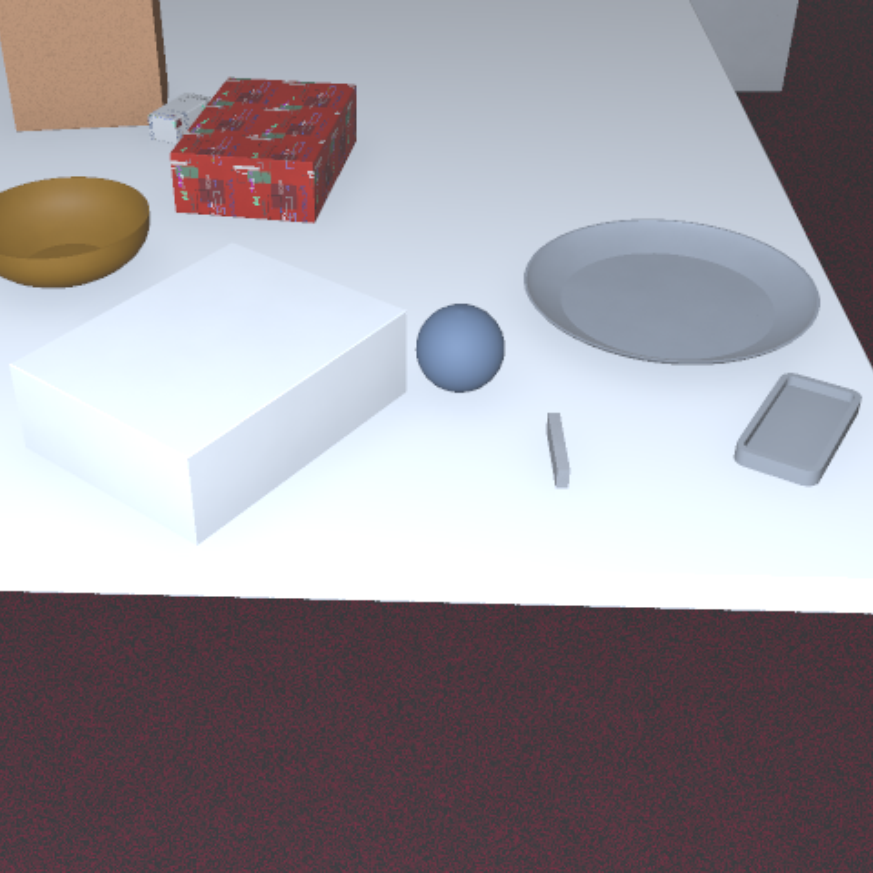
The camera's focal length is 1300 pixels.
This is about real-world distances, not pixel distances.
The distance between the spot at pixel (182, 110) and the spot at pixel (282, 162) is 24 centimeters.
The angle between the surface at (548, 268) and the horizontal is 29 deg.
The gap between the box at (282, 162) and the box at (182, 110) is 4 centimeters.
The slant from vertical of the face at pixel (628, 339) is 90 deg.
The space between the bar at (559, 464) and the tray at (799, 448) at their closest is 12 centimeters.
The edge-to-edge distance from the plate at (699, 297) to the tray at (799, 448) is 2 centimeters.
